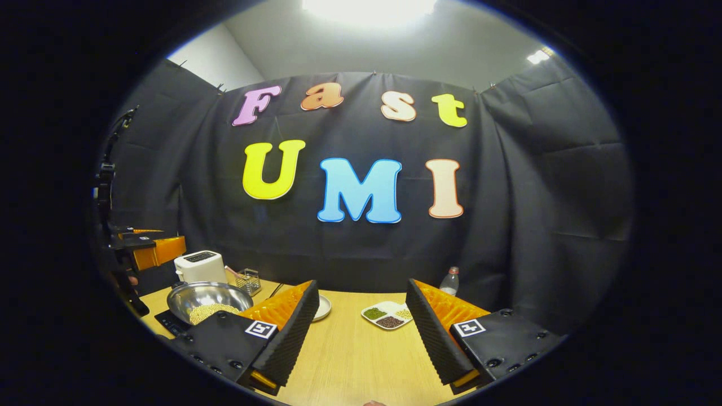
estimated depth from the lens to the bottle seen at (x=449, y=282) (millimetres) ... 472
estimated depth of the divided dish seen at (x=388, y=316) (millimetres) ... 498
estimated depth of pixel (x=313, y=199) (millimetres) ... 743
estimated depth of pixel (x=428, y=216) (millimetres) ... 742
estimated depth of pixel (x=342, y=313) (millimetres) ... 528
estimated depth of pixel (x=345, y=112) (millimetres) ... 767
